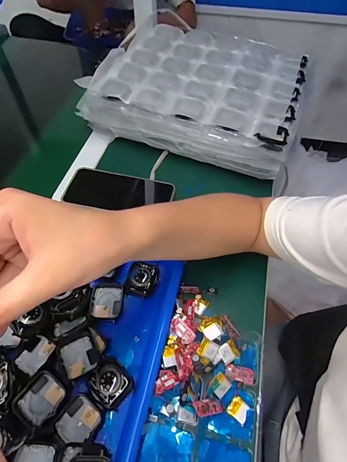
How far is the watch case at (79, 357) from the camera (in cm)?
30.3
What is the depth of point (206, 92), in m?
0.485
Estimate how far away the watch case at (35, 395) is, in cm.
28.0
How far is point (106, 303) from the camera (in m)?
0.341
